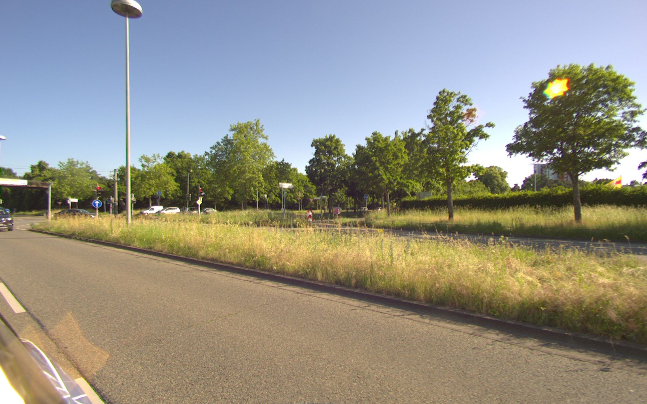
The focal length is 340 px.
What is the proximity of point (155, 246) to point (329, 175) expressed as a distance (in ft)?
125

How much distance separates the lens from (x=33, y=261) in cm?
916

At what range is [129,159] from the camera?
18.1m

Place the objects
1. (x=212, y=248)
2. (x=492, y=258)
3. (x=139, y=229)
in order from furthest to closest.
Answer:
(x=139, y=229), (x=212, y=248), (x=492, y=258)

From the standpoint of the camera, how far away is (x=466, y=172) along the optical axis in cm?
2616

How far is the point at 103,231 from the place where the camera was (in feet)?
49.8

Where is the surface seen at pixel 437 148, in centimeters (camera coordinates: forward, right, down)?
(2947, 1042, -444)

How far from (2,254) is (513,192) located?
129 feet

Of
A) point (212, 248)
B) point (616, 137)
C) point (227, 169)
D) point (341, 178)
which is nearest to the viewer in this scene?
point (212, 248)

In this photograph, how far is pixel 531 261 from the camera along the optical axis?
644 cm

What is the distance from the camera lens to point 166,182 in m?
66.9

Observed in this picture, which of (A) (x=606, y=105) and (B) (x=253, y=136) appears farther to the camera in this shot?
(B) (x=253, y=136)

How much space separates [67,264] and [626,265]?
474 inches

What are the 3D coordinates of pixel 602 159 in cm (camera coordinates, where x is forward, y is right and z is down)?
(2017, 1703, -243)

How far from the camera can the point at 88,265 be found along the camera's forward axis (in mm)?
8636

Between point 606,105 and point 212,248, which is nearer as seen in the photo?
point 212,248

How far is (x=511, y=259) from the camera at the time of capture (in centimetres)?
631

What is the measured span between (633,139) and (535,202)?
14.5 meters

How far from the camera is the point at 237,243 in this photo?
29.8ft

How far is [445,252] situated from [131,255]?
8.93 m

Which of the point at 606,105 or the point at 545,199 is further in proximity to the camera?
the point at 545,199

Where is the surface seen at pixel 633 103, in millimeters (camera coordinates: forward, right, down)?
(19940, 18671, -5617)

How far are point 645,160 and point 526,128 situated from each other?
6383 mm
